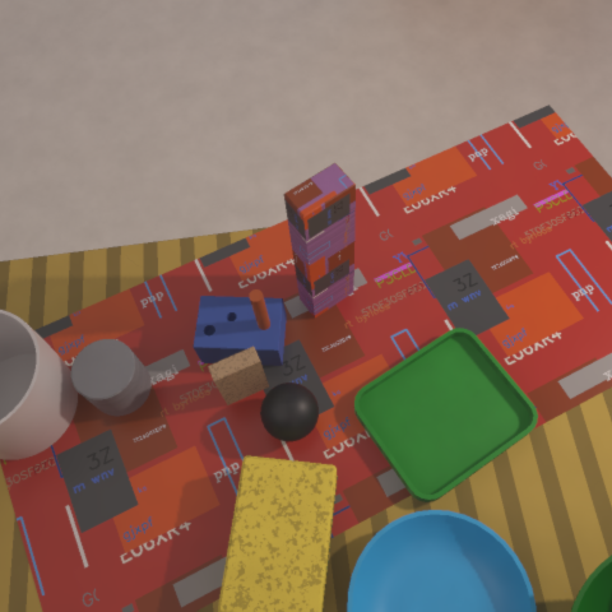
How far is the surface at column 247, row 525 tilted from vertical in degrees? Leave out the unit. 90
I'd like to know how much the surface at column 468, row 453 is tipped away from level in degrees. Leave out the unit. 0
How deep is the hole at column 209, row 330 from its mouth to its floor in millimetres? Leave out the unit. 9
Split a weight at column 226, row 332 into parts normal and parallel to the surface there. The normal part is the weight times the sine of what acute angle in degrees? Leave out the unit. 90
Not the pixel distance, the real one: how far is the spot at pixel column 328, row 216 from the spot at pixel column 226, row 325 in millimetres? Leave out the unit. 133
